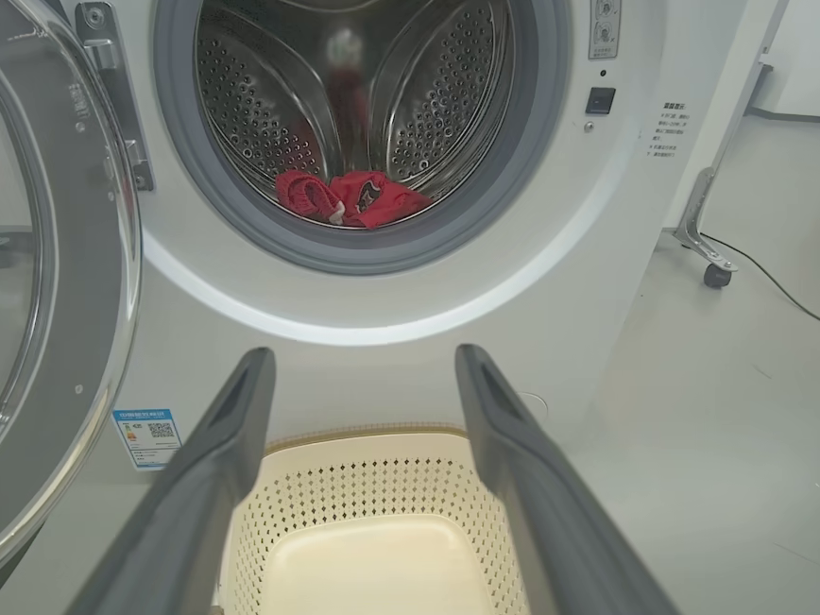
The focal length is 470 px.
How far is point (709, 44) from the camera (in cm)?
33.0
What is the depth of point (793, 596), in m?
0.449
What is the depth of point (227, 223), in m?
0.403
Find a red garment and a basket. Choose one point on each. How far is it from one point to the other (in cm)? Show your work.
Red garment: at (304, 196), depth ≈ 46.6 cm
Basket: at (367, 538), depth ≈ 48.6 cm
Gap in the image plane ≈ 36.0 cm
Depth gap = 48.6 - 46.6 = 2.0 cm
Straight-line distance = sqrt(gap in the image plane^2 + depth gap^2) = sqrt(36.0^2 + 2.0^2) = 36.1 cm
